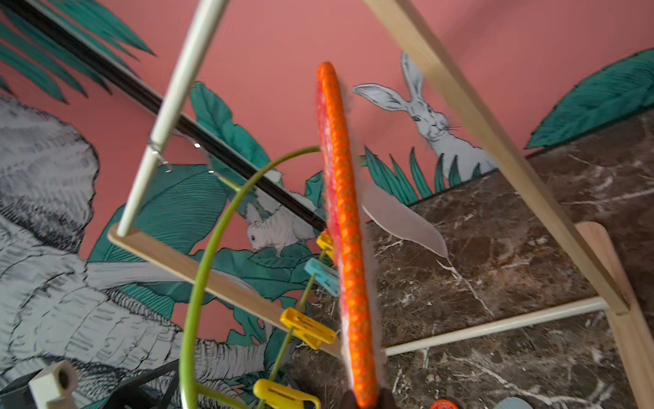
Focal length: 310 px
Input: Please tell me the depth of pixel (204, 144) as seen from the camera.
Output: About 921 mm from the camera.
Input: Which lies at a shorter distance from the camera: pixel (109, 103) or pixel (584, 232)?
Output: Going with pixel (584, 232).
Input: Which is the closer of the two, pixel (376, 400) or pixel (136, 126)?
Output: pixel (376, 400)
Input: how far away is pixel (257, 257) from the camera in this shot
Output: That's 919 mm.
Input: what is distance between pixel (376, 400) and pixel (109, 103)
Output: ~973 mm
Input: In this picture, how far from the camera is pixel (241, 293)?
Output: It's roughly 494 mm from the lens.
